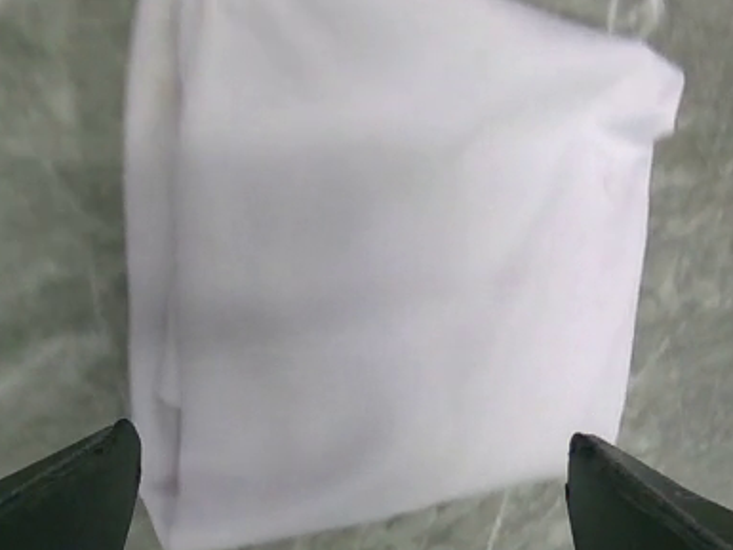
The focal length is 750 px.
how far forward must the claw go to be level with the little white cloth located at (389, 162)
[millimetres] around 131 millimetres
